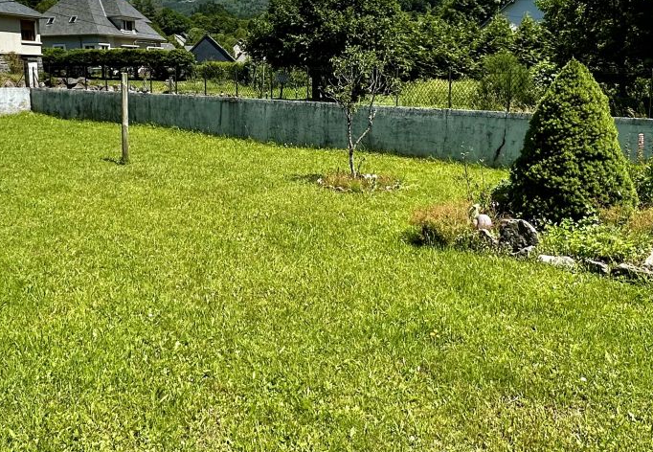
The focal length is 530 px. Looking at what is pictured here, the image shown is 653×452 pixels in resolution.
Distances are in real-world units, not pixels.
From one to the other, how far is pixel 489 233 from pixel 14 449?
4382 millimetres

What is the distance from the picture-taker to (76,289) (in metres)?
4.59

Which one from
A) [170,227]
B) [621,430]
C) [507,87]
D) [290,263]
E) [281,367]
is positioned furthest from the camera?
[507,87]

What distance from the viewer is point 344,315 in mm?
4159

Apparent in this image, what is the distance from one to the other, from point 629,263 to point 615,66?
9.26 metres

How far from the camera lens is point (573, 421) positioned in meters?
3.01

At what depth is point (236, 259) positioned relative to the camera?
17.3 ft

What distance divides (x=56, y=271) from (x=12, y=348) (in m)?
1.41

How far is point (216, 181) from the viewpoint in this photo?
28.9ft

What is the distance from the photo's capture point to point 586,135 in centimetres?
532

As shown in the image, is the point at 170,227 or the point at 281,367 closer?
the point at 281,367

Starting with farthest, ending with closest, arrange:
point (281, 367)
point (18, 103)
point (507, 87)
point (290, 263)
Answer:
point (18, 103) > point (507, 87) > point (290, 263) > point (281, 367)

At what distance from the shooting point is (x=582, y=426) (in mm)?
2963

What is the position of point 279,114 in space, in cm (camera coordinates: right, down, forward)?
(-122, -293, 1328)

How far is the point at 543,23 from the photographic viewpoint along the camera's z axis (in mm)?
14808

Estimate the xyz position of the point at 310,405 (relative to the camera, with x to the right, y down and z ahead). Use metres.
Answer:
(-0.09, 0.97, 3.13)

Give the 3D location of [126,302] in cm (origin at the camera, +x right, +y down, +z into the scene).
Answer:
(-161, 58, 438)

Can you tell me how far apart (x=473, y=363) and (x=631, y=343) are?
1163 mm

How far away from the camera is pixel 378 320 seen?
4.09 m

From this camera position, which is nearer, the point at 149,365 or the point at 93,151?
the point at 149,365

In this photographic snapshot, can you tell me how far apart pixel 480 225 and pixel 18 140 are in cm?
1218

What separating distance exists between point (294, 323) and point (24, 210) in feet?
15.5

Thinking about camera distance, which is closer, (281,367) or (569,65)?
(281,367)
